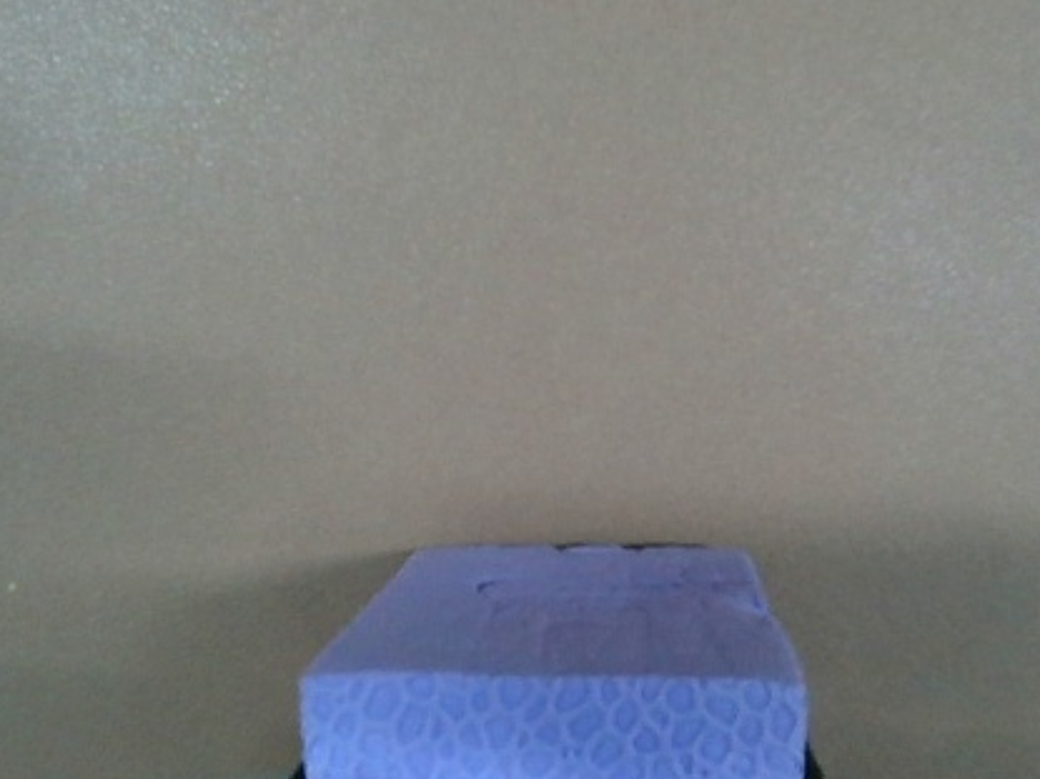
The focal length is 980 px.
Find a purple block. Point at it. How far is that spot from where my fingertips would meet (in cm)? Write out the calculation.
Where the fingertips would meet: pixel (573, 758), depth ~ 16.4 cm
Purple block: pixel (557, 732), depth ~ 11.3 cm
Ahead = object depth - fingertip depth = 11.3 - 16.4 = -5.1 cm
Right of the fingertips ~ 0.1 cm
Down from the fingertips ~ -2.3 cm
Total distance = sqrt(ahead**2 + right**2 + down**2) = sqrt((-5.1)**2 + 0.1**2 + (-2.3)**2) = 5.6 cm
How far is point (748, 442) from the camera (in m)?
0.177
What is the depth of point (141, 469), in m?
0.164
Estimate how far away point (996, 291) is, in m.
0.180
